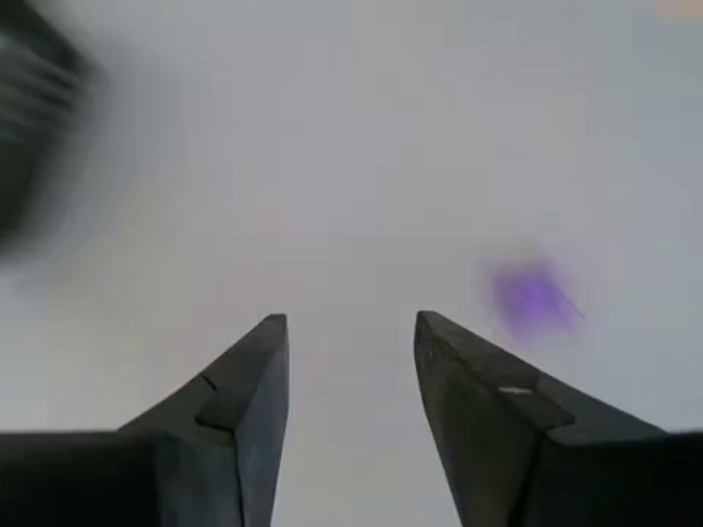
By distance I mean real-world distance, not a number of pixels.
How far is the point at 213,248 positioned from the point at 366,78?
0.093 metres

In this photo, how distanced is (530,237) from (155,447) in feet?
0.567

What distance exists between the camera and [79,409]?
0.204 m

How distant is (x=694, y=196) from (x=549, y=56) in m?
0.071

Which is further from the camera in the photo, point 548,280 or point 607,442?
point 548,280

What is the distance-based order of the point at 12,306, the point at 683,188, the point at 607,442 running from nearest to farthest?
1. the point at 607,442
2. the point at 683,188
3. the point at 12,306

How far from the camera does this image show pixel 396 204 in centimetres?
19.0

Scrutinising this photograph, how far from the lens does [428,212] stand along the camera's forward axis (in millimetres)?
189

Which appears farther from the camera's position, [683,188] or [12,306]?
[12,306]

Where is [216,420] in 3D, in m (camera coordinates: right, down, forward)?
(-0.017, 0.020, 0.059)

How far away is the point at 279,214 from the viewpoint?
0.194m

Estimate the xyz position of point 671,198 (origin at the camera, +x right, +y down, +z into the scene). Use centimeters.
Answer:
(11.3, -2.3, 18.1)

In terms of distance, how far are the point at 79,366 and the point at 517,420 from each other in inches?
7.89

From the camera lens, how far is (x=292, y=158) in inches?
7.59

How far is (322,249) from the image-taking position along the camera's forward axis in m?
0.193

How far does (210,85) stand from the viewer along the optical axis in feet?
0.638

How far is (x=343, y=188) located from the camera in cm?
19.1

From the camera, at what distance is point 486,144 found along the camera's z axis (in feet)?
0.610

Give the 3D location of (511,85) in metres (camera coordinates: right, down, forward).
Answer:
(0.059, -0.067, 0.185)

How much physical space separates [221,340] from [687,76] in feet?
0.653

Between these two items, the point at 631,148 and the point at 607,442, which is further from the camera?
the point at 631,148

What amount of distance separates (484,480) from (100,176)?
194mm

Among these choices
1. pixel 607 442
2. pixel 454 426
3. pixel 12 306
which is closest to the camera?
pixel 607 442
